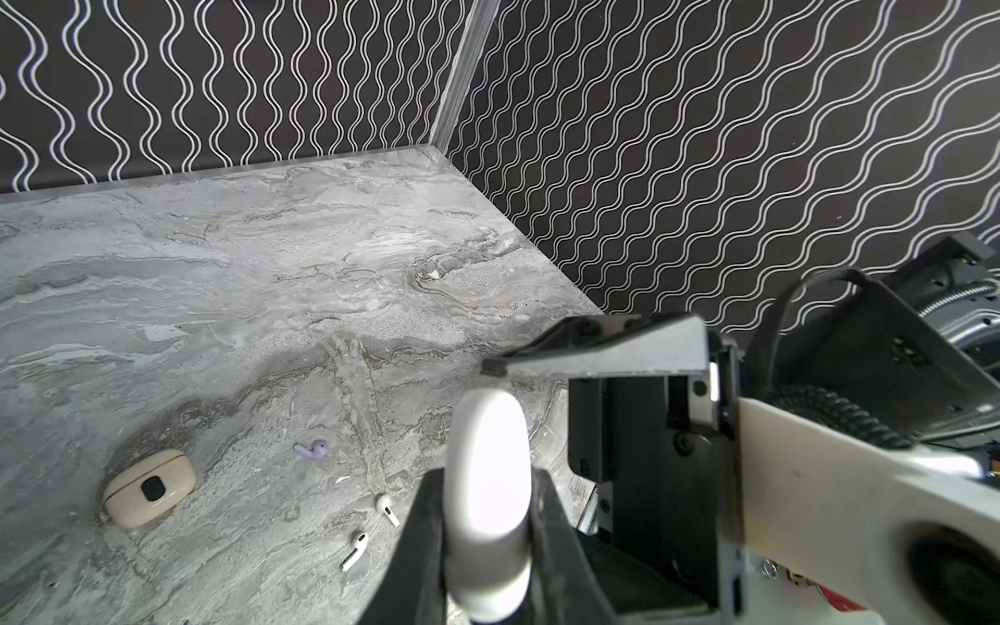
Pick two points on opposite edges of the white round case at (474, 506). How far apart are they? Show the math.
Physical size ≈ 1.8 cm
Edges: (442, 506), (528, 506)
Size in pixels = 528 - 442 = 86 px
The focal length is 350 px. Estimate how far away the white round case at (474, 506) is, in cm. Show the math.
Depth = focal length · physical size / size in pixels = 350 · 1.8 / 86 = 7.3 cm
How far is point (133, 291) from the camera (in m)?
0.394
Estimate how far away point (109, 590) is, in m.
0.266
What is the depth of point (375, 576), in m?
0.339
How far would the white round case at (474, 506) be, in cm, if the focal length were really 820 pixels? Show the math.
Depth = focal length · physical size / size in pixels = 820 · 1.8 / 86 = 17.2 cm
